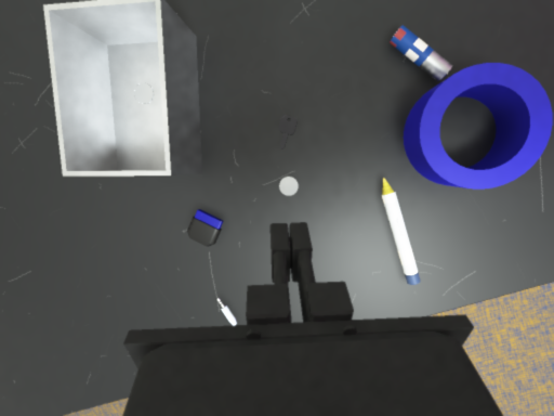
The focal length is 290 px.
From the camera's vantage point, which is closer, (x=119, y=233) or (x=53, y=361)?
(x=119, y=233)

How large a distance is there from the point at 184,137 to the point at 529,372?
1359mm

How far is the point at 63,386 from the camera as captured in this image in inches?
16.30

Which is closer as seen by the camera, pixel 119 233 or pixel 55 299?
pixel 119 233

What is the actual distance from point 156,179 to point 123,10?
0.565 feet

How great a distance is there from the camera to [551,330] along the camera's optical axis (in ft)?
3.164

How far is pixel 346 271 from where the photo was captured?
341 mm

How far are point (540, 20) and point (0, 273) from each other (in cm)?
71.4

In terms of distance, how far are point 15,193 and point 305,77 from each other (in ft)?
1.325

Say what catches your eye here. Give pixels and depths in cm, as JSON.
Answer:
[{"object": "bin", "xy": [107, 80], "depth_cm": 33.5}, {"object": "coin", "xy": [288, 185], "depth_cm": 33.3}, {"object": "battery", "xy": [421, 53], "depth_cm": 28.3}, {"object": "plug", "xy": [205, 228], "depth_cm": 34.1}, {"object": "marker", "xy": [399, 234], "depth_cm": 31.4}]

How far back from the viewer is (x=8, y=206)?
15.09 inches

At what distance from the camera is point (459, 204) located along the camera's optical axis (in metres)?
0.315

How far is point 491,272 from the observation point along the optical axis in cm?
32.1

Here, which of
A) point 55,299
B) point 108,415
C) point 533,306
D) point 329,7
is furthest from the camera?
point 108,415

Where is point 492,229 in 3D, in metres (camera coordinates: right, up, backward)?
(0.238, -0.023, -0.315)

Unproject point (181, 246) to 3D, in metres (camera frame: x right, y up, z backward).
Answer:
(-0.121, -0.049, -0.362)

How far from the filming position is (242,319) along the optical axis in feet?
1.199

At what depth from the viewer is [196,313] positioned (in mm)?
372
